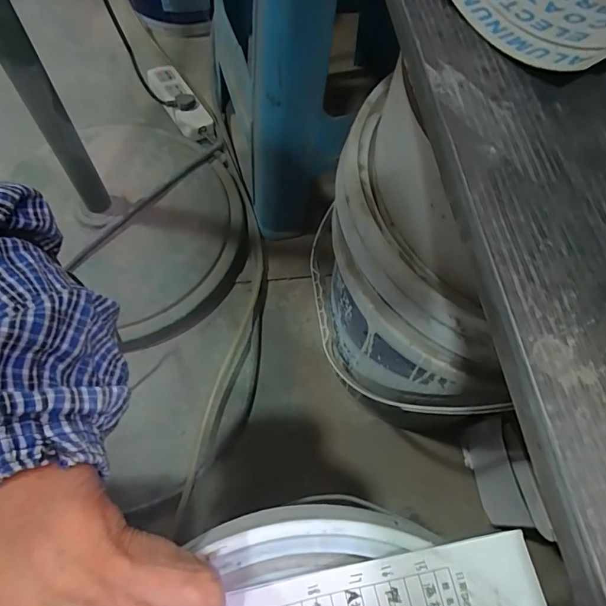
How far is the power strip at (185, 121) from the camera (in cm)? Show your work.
Edge pixels: (155, 67), (206, 138)
Physical size ≈ 17.1 cm
Apparent size = √((206 − 155)² + (138 − 67)²) = 87 px
Focal length ≈ 450 px
Depth = focal length × physical size ÷ apparent size = 450 × 17.1 ÷ 87 = 88.4 cm
